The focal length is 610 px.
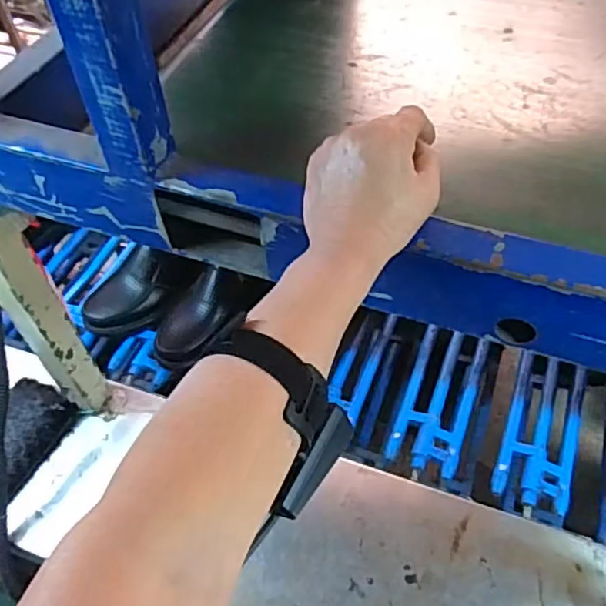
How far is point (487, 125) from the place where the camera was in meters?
0.502

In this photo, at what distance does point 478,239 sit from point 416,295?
0.063 meters

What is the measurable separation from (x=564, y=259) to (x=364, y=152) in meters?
0.147

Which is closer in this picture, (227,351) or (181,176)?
(227,351)

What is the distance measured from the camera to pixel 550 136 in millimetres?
492

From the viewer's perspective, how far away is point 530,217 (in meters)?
0.447

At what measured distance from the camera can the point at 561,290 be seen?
0.388 meters

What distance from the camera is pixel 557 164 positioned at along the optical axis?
0.478 metres

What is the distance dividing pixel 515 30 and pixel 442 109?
155 mm

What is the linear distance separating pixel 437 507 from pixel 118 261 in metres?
0.551

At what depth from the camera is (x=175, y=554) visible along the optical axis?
0.240 m

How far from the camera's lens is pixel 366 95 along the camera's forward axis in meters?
0.545

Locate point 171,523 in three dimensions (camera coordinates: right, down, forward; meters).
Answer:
(-0.051, 0.087, 0.242)

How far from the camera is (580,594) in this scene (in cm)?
63.7

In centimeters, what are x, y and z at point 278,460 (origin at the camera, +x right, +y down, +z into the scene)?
(-1.1, 7.6, 29.7)

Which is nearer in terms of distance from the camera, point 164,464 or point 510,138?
point 164,464

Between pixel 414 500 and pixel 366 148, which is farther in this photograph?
pixel 414 500

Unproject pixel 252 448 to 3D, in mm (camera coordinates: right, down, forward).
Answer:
(-22, 66, 278)

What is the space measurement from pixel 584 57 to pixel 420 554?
1.748 ft

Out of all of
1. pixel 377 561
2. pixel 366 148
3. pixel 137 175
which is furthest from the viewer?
pixel 377 561

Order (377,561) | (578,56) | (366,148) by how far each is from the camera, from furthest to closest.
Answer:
(377,561)
(578,56)
(366,148)

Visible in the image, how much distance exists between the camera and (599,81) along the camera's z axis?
20.95 inches

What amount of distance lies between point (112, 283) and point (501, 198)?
62.1 cm
